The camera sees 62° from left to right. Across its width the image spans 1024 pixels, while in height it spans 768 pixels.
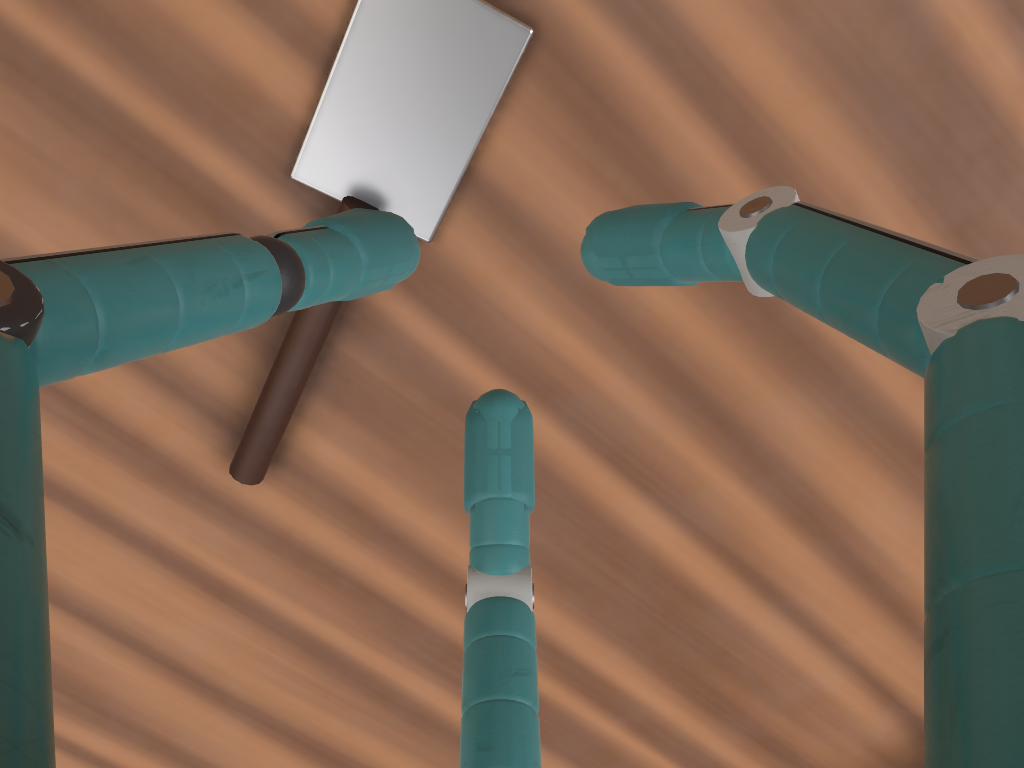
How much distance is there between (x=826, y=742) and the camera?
0.497 m

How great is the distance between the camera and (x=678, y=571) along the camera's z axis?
430 mm

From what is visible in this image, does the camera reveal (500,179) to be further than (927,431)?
Yes

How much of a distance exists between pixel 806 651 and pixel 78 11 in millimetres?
445

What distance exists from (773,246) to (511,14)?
0.693 ft

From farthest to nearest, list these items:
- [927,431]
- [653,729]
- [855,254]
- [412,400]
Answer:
[653,729] → [412,400] → [855,254] → [927,431]

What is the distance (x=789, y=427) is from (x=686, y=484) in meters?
0.054

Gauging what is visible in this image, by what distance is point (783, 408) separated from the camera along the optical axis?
1.256ft

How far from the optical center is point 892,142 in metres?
0.325

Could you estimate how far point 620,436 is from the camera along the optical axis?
1.277 ft

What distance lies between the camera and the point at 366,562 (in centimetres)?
42.4

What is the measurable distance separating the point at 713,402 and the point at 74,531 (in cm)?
31.0

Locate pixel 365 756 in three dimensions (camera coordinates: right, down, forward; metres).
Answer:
(-0.086, 0.218, 0.497)

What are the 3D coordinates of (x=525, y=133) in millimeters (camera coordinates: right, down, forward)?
(5, -95, 321)

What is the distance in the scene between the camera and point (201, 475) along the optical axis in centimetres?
39.7

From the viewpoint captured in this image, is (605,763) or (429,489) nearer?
(429,489)

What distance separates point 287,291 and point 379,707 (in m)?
0.399

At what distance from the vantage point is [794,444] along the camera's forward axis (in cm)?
39.3

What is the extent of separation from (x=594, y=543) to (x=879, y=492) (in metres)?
0.138

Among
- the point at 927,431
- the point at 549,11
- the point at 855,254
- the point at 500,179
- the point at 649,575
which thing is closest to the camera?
the point at 927,431

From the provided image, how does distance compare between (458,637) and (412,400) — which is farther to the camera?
(458,637)

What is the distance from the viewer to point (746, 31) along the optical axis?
11.98 inches

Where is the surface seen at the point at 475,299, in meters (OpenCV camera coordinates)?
(-0.015, -0.035, 0.354)
